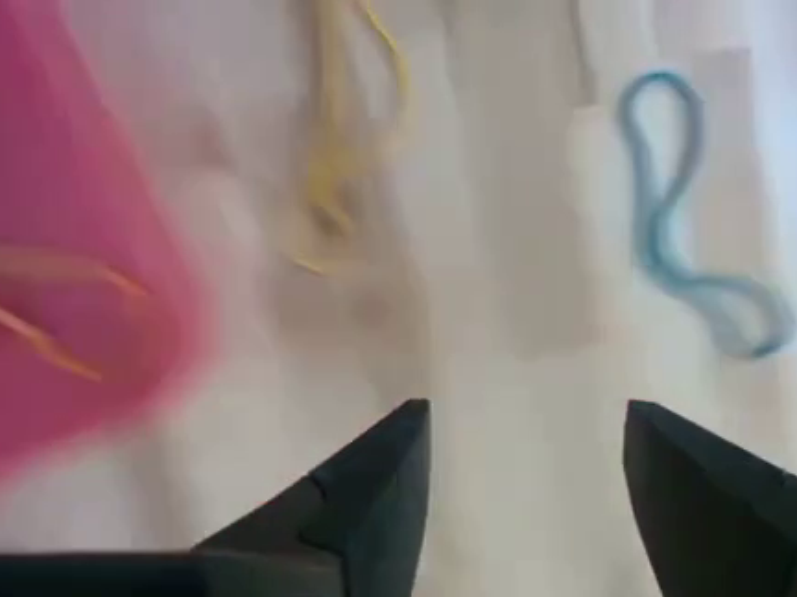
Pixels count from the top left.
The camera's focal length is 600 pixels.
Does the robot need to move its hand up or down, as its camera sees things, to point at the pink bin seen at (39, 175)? up
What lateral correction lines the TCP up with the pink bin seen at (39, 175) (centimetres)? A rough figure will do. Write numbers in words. seventeen centimetres left
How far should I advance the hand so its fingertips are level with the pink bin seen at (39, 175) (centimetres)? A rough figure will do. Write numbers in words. twelve centimetres
